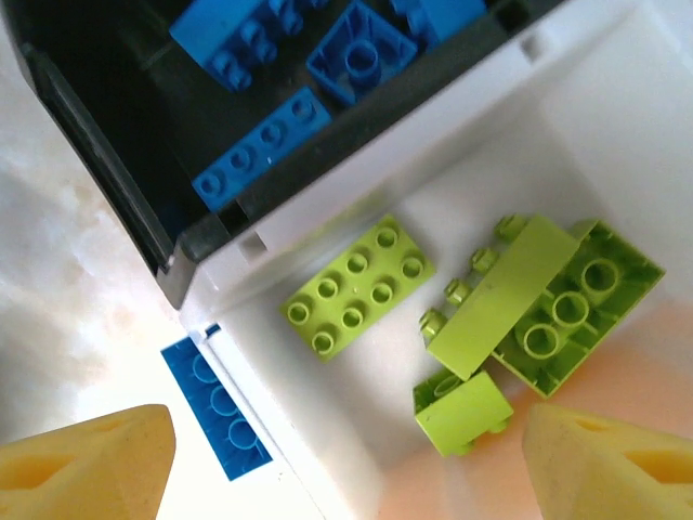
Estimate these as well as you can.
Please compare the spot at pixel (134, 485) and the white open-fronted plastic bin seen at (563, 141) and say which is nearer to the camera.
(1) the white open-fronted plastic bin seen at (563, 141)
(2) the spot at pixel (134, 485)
2
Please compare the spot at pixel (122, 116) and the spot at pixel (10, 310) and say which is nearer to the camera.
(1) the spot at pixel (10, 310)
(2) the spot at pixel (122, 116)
2
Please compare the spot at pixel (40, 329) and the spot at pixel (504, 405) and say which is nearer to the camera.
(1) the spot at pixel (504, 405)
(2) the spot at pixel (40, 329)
1
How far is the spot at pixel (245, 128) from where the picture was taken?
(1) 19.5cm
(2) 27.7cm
1
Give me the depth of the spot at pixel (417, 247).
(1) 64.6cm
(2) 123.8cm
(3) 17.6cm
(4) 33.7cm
3
